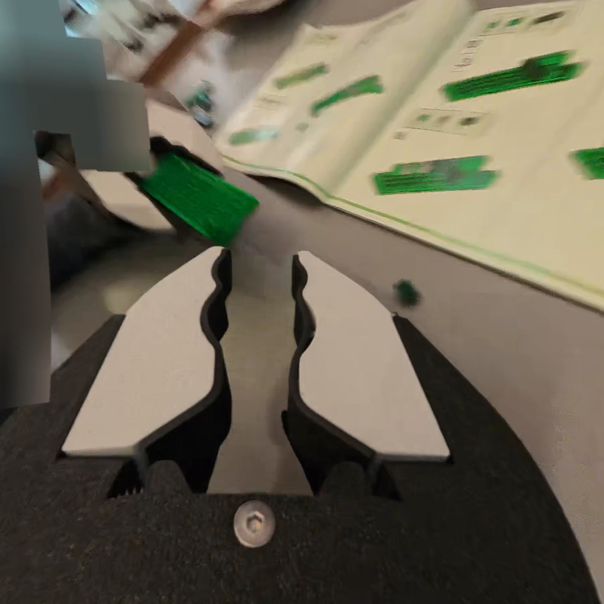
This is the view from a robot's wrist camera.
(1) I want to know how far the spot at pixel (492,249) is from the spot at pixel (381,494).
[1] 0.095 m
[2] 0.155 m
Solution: 2
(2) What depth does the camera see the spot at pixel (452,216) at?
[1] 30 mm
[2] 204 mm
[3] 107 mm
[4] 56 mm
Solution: 2
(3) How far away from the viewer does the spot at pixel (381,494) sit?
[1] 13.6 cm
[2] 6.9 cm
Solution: 2
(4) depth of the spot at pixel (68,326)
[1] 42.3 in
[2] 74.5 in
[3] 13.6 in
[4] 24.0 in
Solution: 3
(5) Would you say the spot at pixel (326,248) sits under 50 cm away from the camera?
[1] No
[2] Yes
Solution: 2
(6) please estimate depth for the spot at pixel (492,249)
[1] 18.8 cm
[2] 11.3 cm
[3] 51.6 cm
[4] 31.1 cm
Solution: 1
